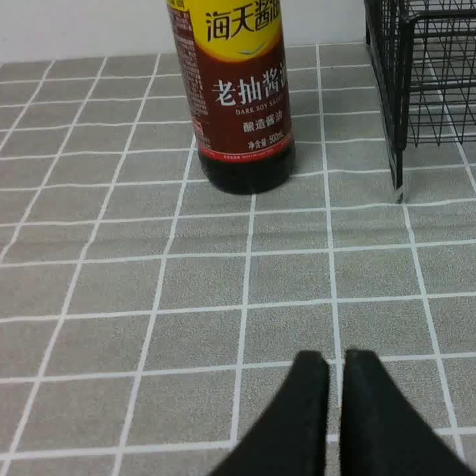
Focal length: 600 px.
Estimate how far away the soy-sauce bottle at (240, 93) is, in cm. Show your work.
Actual size ≈ 6.0 cm
Edge pixels: (187, 99), (288, 89)
Size in pixels = √((288 − 187)² + (99 − 89)²) = 101 px
Depth = focal length × actual size / size in pixels = 600 × 6.0 / 101 = 35.6 cm
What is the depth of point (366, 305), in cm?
31.2
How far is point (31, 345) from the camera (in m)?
0.302
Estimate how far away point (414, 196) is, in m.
0.381
